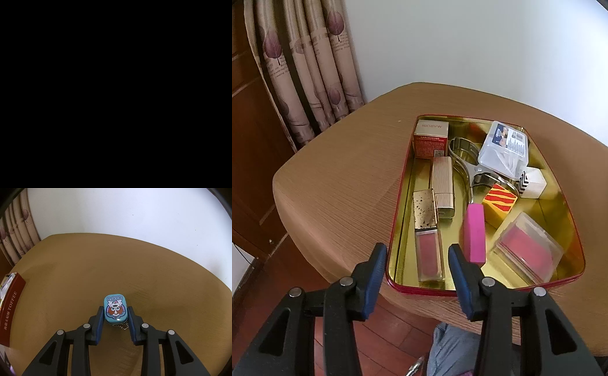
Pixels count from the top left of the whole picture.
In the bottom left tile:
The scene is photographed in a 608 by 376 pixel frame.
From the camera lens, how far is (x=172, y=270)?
0.161 meters

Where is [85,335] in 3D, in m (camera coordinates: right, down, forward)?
(-0.025, 0.041, 0.062)

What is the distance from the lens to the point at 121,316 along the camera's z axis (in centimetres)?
9.0

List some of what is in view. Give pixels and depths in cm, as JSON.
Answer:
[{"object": "small teal tin", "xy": [115, 309], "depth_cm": 9.5}]

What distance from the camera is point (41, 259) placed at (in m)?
0.214

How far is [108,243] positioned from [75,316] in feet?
0.639

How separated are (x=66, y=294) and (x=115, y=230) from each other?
24.5 cm

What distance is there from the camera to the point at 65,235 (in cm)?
31.3

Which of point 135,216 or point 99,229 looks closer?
point 135,216

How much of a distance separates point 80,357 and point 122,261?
0.557 ft

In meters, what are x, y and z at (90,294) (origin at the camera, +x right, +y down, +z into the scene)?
(-0.038, 0.014, 0.133)

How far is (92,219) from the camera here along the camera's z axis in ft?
0.827

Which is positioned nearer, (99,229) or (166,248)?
(166,248)

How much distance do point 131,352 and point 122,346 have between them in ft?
0.050

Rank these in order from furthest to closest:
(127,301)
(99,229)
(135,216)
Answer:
(99,229), (135,216), (127,301)

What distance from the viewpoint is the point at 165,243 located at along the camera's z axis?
20.9 centimetres

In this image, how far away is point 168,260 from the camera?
0.586ft

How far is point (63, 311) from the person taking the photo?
4.61 inches
